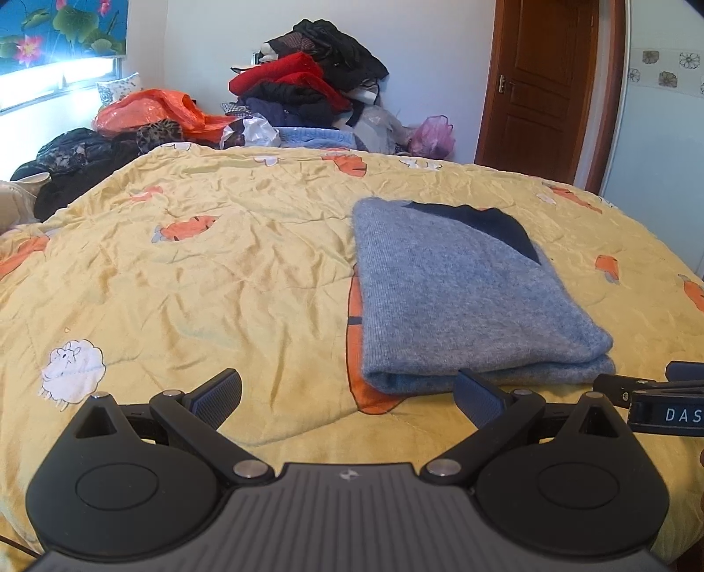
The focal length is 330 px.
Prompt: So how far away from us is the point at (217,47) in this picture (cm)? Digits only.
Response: 192.5

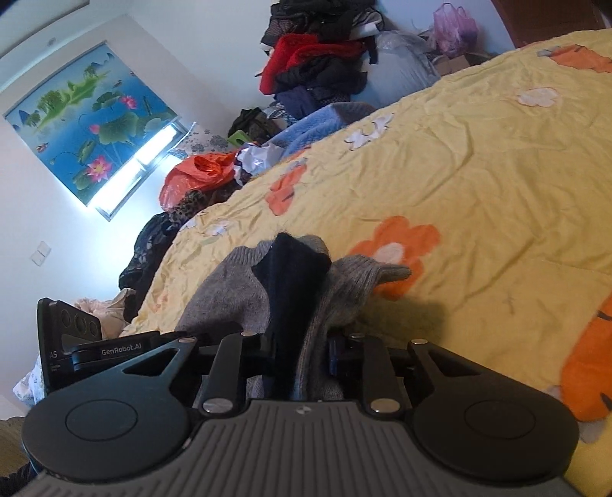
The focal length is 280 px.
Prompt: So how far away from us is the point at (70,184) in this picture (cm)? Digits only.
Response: 160.0

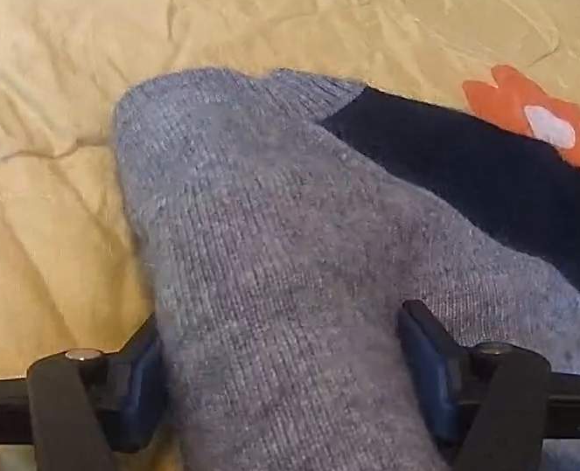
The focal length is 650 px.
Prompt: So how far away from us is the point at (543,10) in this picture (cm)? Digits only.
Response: 43.8

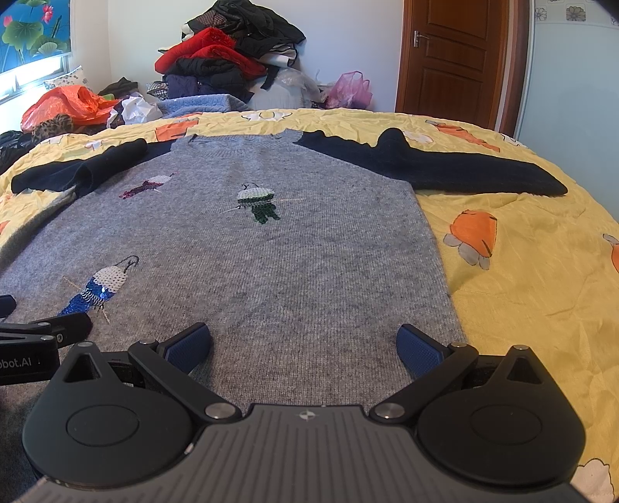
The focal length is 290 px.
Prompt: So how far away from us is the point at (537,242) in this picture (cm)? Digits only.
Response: 19.1

